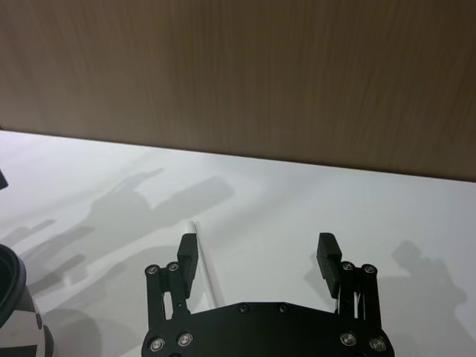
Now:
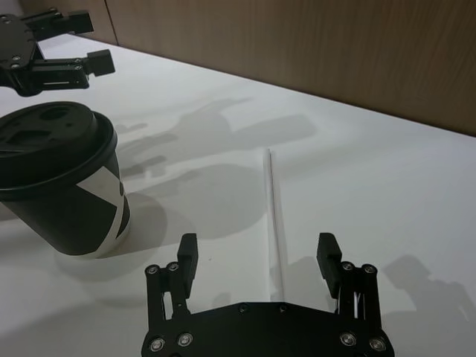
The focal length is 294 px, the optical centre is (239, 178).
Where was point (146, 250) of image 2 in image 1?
out of view
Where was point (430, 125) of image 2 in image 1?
[325, 165]
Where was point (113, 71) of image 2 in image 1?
[6, 184]
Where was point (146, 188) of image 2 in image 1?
[67, 300]
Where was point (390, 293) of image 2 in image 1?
hidden
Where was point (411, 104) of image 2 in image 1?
[307, 150]
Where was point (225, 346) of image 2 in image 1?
on the gripper
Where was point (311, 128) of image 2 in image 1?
[227, 189]
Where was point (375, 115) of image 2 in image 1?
[280, 164]
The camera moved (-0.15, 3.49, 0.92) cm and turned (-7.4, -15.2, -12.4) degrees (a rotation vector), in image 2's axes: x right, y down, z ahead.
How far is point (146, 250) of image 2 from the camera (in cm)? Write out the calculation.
In image 1: out of view, so can't triangulate
Depth: about 23.9 cm
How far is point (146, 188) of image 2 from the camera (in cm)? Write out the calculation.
In image 1: (67, 300)
Lens distortion: small
Corrected for the turn = (67, 300) rotated by (7.4, 15.2, 12.4) degrees = (148, 221)
Disparity in y = 221 - 188 = 33 px
Pixels from centre = 221 - 178 = 43 px
Depth = (focal length * move down - pixels from centre * move ahead) / disparity = (294 * 3.49 - 43 * 0.92) / 33 = (1026.06 - 39.56) / 33 = 986.5 / 33 = 29.9 cm
